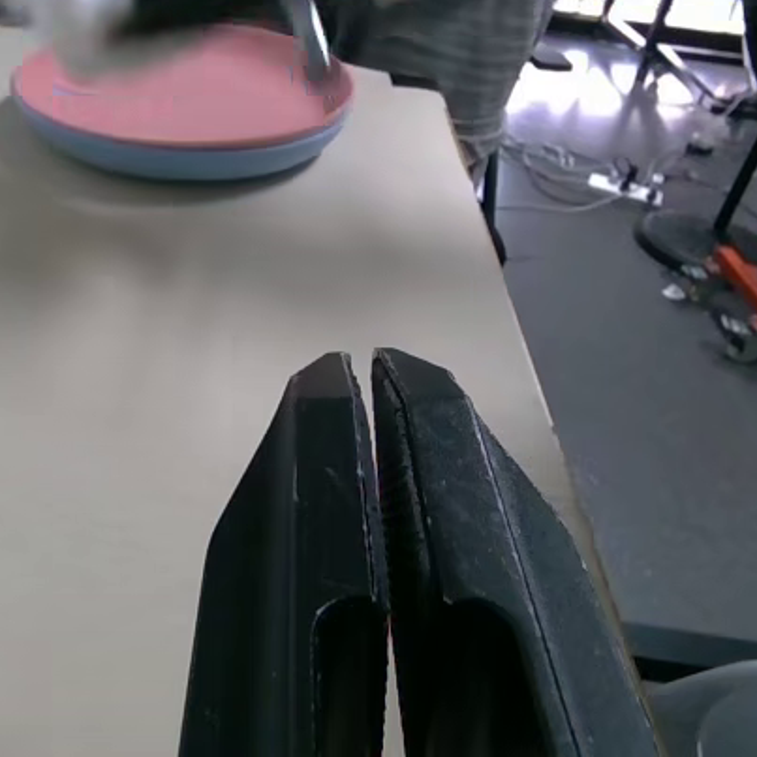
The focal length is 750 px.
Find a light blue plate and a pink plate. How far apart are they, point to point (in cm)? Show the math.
Light blue plate: pixel (139, 160), depth ~ 36.3 cm
Pink plate: pixel (237, 91), depth ~ 47.0 cm
Offset across the image ~ 7.6 cm
Depth offset = 47.0 - 36.3 = 10.7 cm
Distance = sqrt(offset across the image**2 + depth offset**2) = sqrt(7.6**2 + 10.7**2) = 13.1 cm
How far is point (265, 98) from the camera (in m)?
0.47
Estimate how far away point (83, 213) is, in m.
0.34
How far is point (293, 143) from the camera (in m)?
0.39
